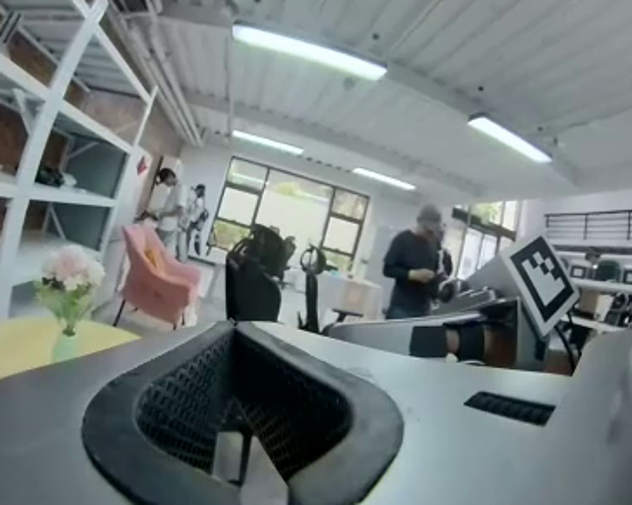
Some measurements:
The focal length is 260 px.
A string stretched from point column 58, row 160 to point column 322, row 101 would measure 2.99 meters.
The depth of point column 46, row 235 is 1.25 meters.
The distance between the camera and point column 165, row 39 comes out to 1.85 meters.
Looking through the camera, point column 6, row 165 is about 0.76 meters away.
Seen from the camera, point column 379, row 242 lies at a depth of 5.40 meters.
Point column 372, row 108 and point column 6, row 165 are 3.59 meters apart.
By my estimate, point column 58, row 160 is 1.25 meters from the camera.
